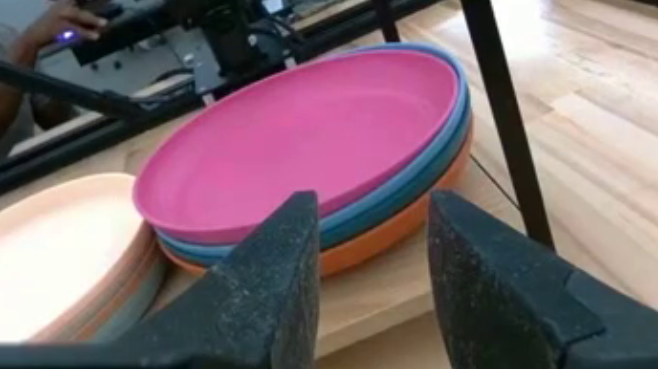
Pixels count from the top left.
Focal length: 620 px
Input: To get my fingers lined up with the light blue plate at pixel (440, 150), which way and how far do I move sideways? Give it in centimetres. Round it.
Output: For the light blue plate at pixel (440, 150): 5 centimetres right.
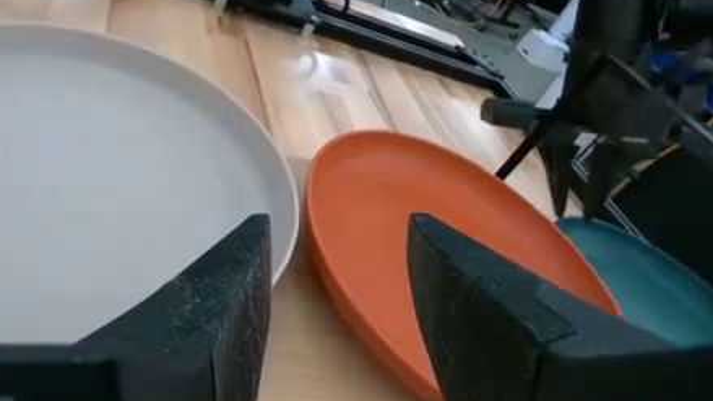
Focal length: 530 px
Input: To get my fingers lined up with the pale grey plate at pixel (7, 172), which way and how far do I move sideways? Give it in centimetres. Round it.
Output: For the pale grey plate at pixel (7, 172): 14 centimetres left.
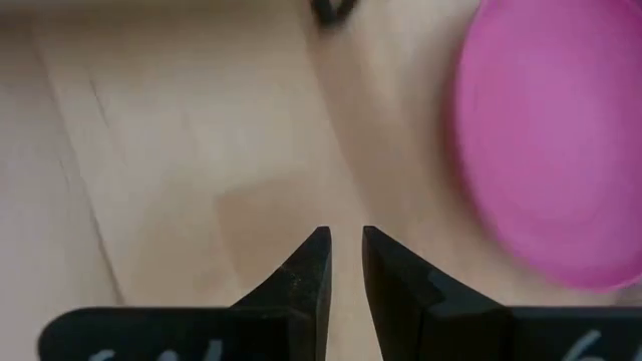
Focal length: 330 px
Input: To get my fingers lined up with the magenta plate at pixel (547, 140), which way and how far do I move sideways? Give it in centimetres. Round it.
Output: For the magenta plate at pixel (547, 140): 14 centimetres right.
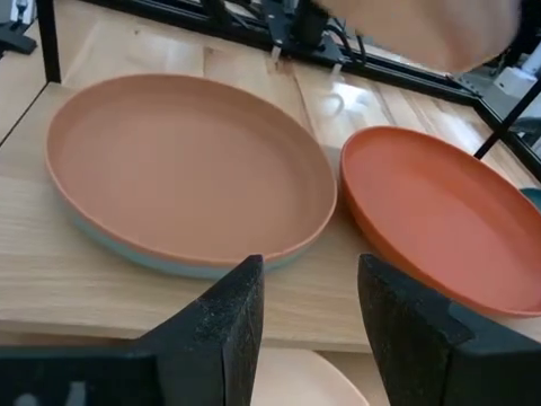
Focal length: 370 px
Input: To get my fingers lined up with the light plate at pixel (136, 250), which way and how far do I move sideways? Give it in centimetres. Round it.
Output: For the light plate at pixel (136, 250): 8 centimetres left.
